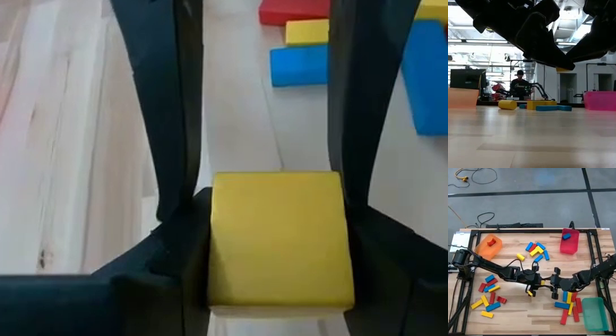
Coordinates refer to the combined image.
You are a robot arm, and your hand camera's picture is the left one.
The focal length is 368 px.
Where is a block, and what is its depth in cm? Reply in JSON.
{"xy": [277, 239], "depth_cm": 7.8}
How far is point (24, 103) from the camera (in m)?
0.288
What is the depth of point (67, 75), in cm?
30.0
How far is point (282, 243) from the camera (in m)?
0.077
